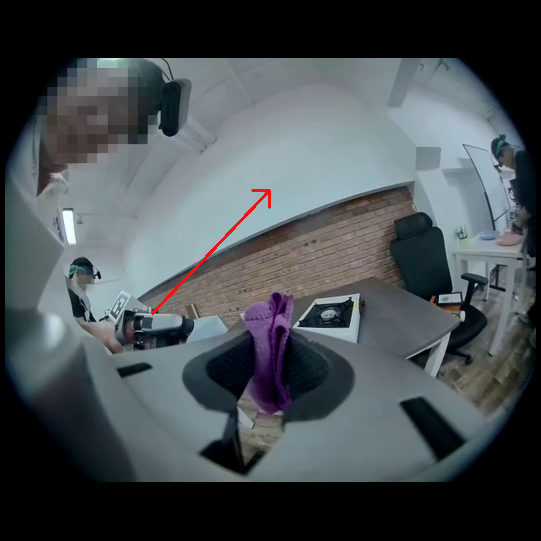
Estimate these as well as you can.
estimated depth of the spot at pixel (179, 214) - 51.7 in
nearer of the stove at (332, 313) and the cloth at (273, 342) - the cloth
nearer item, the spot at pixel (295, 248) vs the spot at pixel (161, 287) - the spot at pixel (295, 248)
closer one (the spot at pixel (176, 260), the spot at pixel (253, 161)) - the spot at pixel (253, 161)
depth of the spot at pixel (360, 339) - 14.6 in
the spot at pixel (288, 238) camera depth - 43.2 in
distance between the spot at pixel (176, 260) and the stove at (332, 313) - 69.2 in
